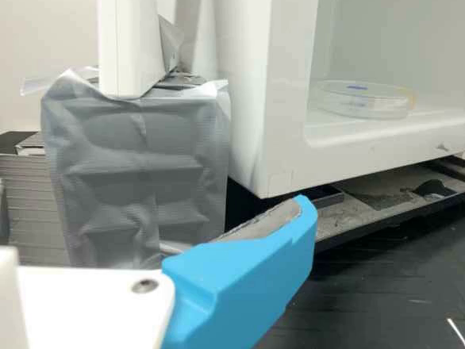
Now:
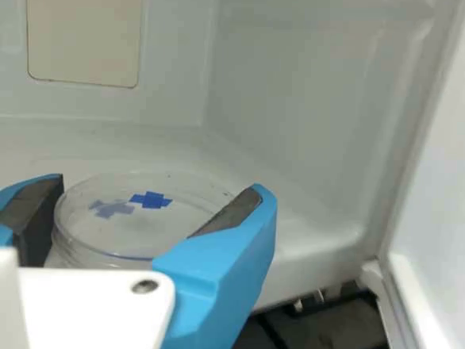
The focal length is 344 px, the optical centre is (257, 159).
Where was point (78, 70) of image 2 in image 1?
hidden
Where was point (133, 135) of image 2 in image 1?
hidden
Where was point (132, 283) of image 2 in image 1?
on the gripper
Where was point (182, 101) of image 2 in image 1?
[315, 60]
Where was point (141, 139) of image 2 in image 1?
hidden
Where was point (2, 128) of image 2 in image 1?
hidden
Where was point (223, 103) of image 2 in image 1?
[353, 55]
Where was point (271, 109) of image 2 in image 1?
[409, 47]
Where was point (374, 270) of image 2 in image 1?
out of view
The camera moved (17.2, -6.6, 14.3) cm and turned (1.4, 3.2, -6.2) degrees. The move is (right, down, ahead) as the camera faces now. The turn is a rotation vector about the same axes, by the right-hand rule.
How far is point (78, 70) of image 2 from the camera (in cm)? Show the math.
Match in image 1: hidden, so can't triangulate
Estimated depth ≈ 37.2 cm
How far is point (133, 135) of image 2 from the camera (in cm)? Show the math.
Match in image 1: hidden, so can't triangulate
Estimated depth ≈ 37.4 cm
